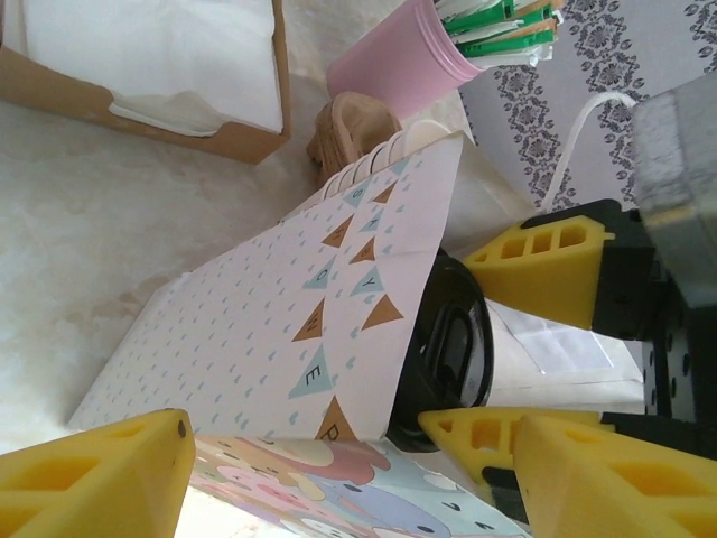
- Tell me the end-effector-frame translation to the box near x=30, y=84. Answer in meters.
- left 0.208 meters / up 0.058 meters / forward 0.233 meters
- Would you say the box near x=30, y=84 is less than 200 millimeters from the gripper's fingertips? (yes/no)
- no
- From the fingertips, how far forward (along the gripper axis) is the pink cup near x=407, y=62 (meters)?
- 0.433 meters
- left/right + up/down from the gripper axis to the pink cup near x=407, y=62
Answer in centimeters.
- right 5.4 centimeters / up 6.8 centimeters
